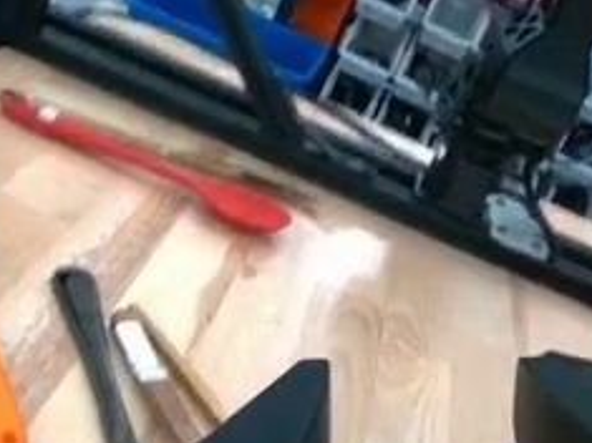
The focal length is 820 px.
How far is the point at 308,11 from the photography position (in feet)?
8.375

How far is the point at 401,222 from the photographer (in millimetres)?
624

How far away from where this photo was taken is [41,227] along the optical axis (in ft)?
1.472

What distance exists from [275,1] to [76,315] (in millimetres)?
2324

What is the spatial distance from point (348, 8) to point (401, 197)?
1848 millimetres

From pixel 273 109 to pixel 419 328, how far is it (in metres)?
0.202

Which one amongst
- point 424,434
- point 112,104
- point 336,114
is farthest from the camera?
point 336,114

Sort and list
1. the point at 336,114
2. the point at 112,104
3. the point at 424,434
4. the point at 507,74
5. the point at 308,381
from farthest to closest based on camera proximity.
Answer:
the point at 336,114
the point at 112,104
the point at 507,74
the point at 424,434
the point at 308,381

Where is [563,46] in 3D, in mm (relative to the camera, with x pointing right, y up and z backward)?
(176, 115, -530)

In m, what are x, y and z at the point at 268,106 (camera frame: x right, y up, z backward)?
(-0.019, 0.084, -0.605)

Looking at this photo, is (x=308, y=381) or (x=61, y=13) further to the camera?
(x=61, y=13)

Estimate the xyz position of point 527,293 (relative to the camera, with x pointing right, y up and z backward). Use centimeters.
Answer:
(17.6, -5.4, -60.6)

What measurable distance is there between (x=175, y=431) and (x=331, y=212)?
27.2 cm

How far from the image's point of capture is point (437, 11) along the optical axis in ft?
7.168

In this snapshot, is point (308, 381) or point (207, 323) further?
point (207, 323)

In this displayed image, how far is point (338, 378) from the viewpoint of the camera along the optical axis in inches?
17.02

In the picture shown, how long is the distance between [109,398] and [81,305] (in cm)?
6.3

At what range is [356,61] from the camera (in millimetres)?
2269

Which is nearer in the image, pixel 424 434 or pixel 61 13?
pixel 424 434

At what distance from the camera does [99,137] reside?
542 mm

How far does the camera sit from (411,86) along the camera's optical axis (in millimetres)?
2250

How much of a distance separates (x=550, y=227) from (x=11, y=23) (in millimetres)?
437

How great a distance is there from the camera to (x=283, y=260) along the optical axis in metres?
0.515
